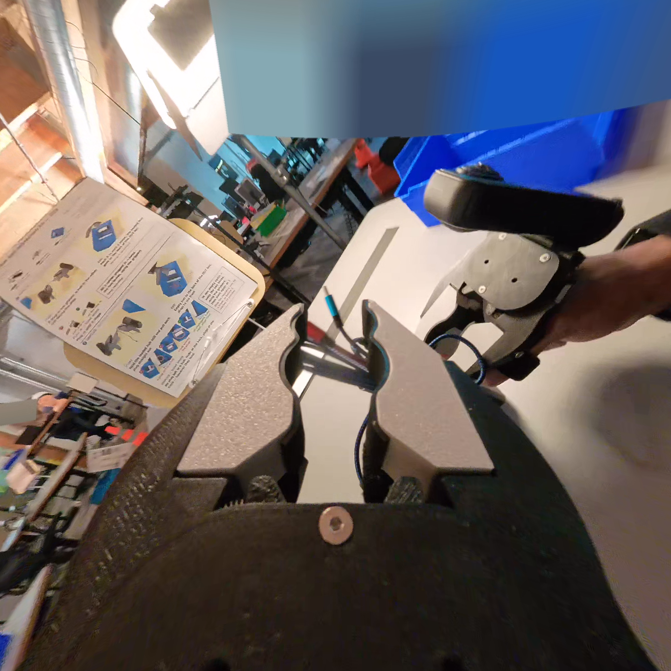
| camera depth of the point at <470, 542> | 4.8 cm |
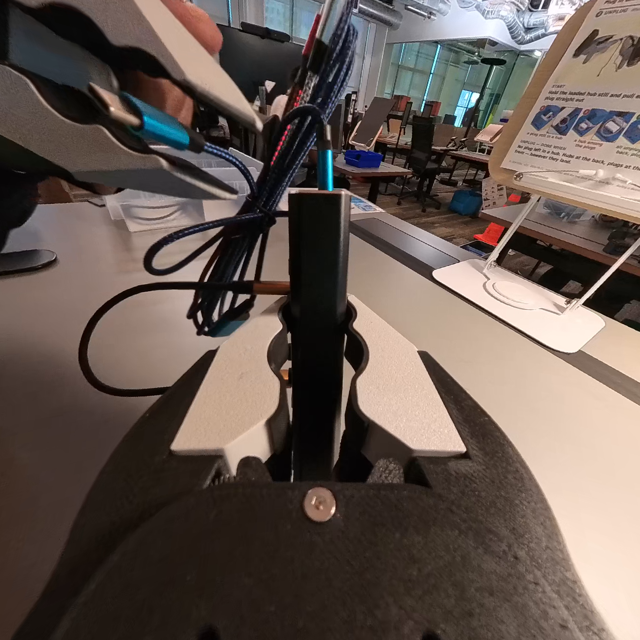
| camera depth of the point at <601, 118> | 35.0 cm |
